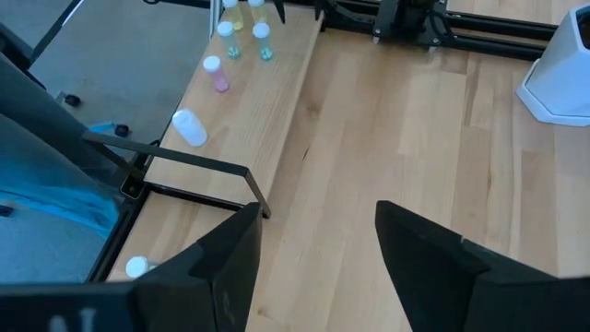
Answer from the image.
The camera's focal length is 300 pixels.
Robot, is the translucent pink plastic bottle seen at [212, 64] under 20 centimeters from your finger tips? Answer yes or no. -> no
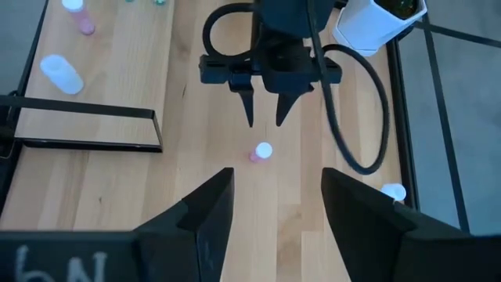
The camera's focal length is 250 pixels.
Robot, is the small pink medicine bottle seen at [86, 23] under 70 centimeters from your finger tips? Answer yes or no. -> yes
